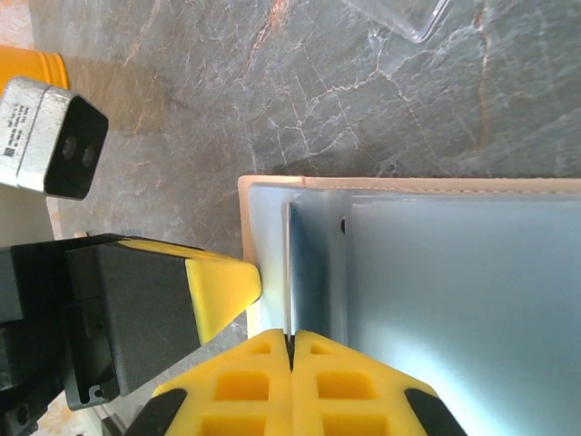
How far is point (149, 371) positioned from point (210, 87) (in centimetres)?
14.2

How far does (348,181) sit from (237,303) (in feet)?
0.24

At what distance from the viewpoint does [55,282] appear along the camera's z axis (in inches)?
5.21

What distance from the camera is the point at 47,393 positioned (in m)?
0.13

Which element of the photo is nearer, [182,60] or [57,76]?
[182,60]

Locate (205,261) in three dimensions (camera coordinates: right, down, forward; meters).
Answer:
(-0.036, 0.019, 0.143)

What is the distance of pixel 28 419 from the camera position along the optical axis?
0.12 m

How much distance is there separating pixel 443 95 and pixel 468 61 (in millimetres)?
11

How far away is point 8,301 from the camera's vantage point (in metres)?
0.11

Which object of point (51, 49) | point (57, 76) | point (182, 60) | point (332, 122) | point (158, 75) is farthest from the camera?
point (51, 49)

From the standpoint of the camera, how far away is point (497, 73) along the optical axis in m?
0.09

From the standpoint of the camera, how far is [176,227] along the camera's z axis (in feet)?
0.81

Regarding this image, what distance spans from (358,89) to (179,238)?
168 millimetres

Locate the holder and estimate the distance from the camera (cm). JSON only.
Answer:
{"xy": [408, 185], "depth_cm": 11.5}

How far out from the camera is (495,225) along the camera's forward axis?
9.3 cm

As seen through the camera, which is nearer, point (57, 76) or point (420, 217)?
point (420, 217)

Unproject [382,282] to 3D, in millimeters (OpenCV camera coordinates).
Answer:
(30, 23, 121)

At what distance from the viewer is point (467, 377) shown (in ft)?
0.34
